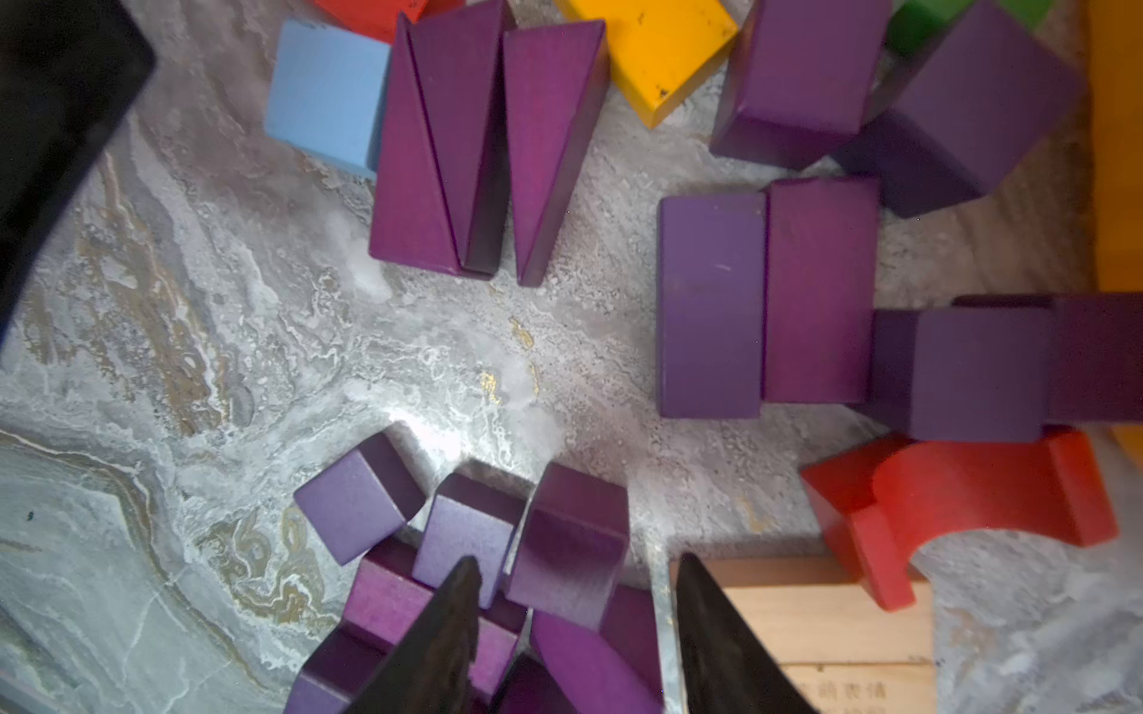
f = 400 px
[request] Tell me how wide the purple brick at x=712, y=229 is.
[reply] 3.0 cm
[request] camera to the purple cube at x=359, y=501 distance pls
[reply] 13.4 cm
[request] What's the range from the camera to the purple brick at x=712, y=229?
[reply] 11.3 cm
